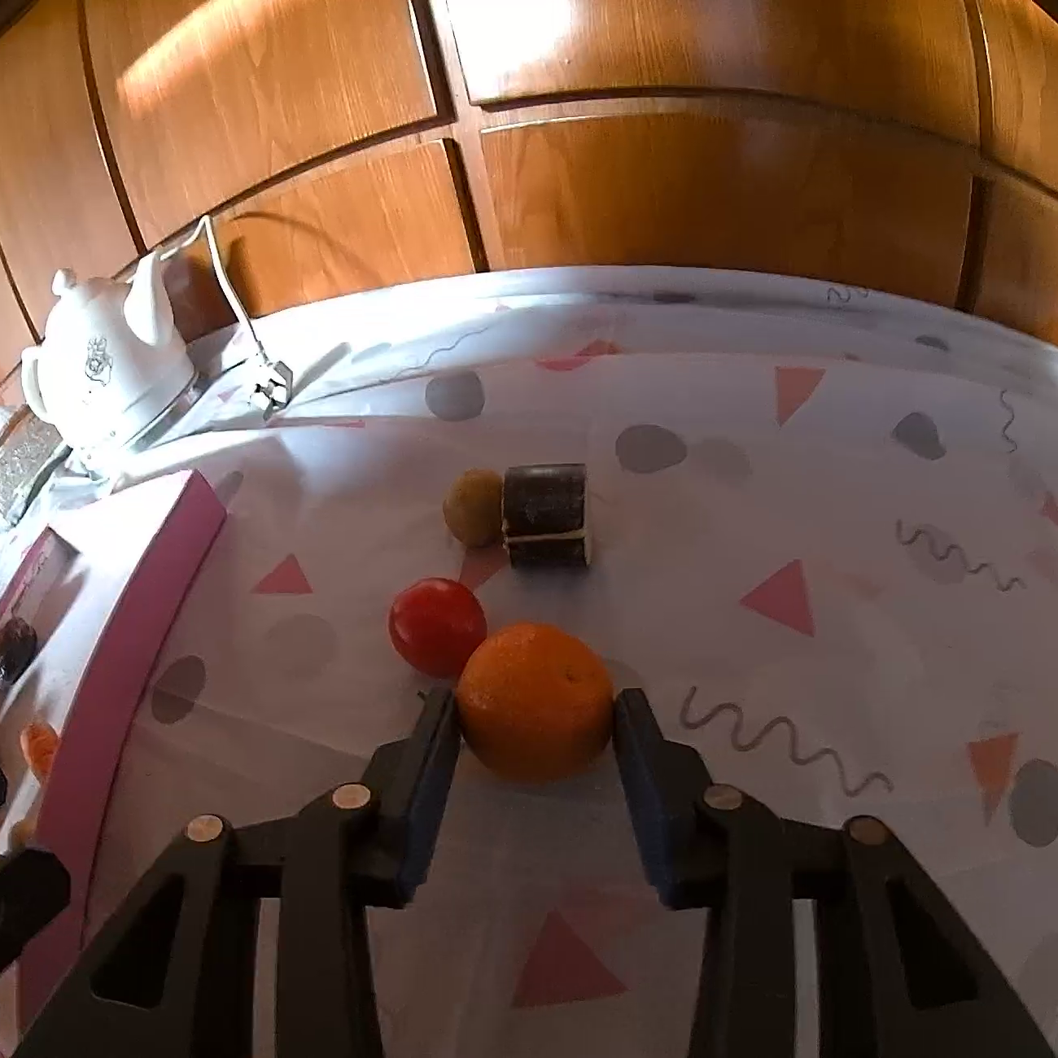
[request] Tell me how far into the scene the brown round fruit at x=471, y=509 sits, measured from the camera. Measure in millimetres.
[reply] 174 millimeters
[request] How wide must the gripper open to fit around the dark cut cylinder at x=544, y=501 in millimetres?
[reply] 26 millimeters
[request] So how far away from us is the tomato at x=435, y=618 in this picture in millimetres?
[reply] 141 millimeters
